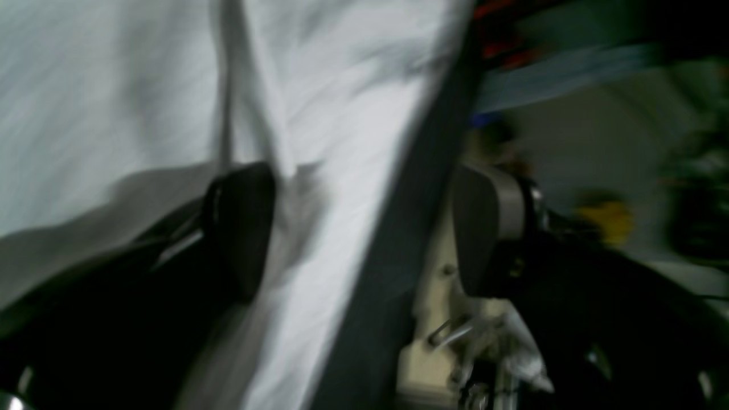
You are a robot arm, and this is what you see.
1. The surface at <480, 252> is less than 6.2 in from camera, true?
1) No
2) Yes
2
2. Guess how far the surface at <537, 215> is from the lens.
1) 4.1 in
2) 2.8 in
2
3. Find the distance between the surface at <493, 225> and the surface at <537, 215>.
0.4 in
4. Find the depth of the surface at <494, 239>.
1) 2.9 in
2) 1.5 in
1
